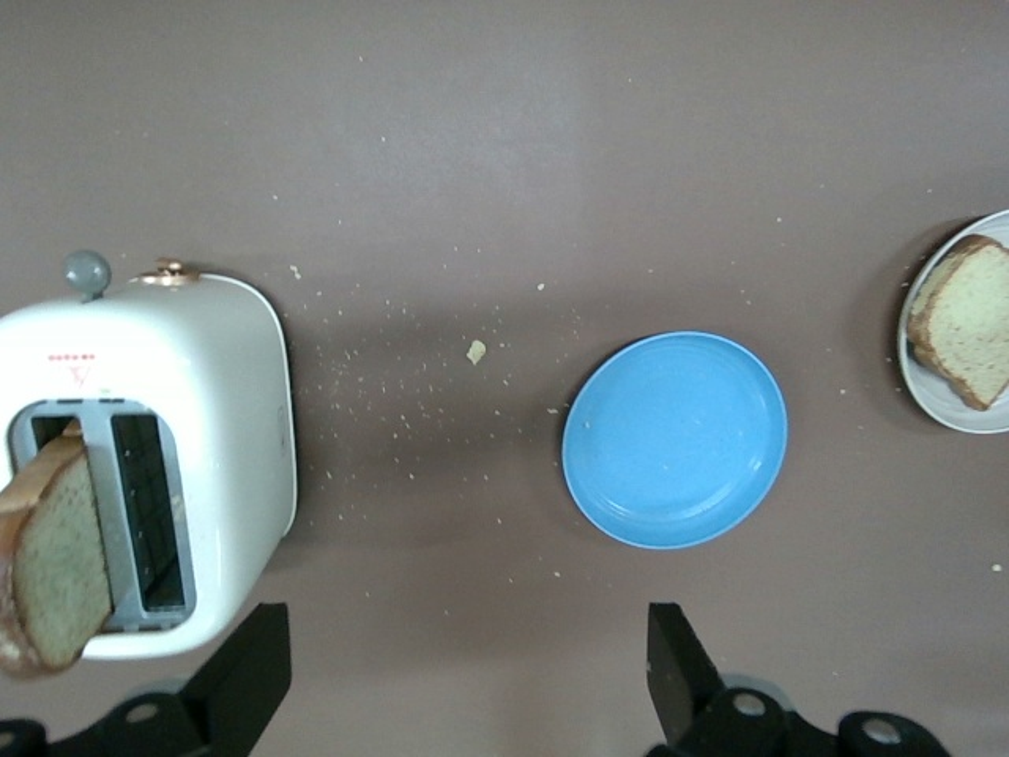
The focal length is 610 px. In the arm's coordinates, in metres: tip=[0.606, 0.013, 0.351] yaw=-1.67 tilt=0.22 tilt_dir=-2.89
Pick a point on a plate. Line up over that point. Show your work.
Plate: at (678, 426)
Spot straight below the gripper: (463, 337)
Gap right in the image ≈ 0.186 m
Gap up in the image ≈ -0.087 m
Image right, in the arm's axes = (cos(yaw), sin(yaw)) = (cos(-1.67), sin(-1.67)) = (-0.099, -0.995)
Image up, in the arm's axes = (-sin(yaw), cos(yaw)) = (0.995, -0.099)
Move = gap right × image right + gap up × image up = 0.186 × (-0.099, -0.995) + (-0.087) × (0.995, -0.099) = (-0.105, -0.176) m
Target = tip + move = (0.606, 0.013) + (-0.105, -0.176) = (0.501, -0.163) m
Distance to move = √((-0.105)² + (-0.176)²) = 0.205 m
Lined up before the move (within 0.02 m)? 0.205 ≥ 0.02, so no
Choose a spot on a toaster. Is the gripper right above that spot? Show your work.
Toaster: at (166, 363)
Spot straight below the gripper: (463, 337)
Gap right in the image ≈ -0.163 m
Gap up in the image ≈ 0.026 m (measured parallel to the ground, though from here the point appears below the landing spot)
Image right, in the arm's axes = (cos(yaw), sin(yaw)) = (cos(-1.67), sin(-1.67)) = (-0.099, -0.995)
Image up, in the arm's axes = (-sin(yaw), cos(yaw)) = (0.995, -0.099)
Move = gap right × image right + gap up × image up = -0.163 × (-0.099, -0.995) + 0.026 × (0.995, -0.099) = (0.042, 0.160) m
Target = tip + move = (0.606, 0.013) + (0.042, 0.160) = (0.648, 0.173) m
Distance to move = √(0.042² + 0.160²) = 0.165 m
Lined up (within 0.02 m)? 0.165 ≥ 0.02, so no
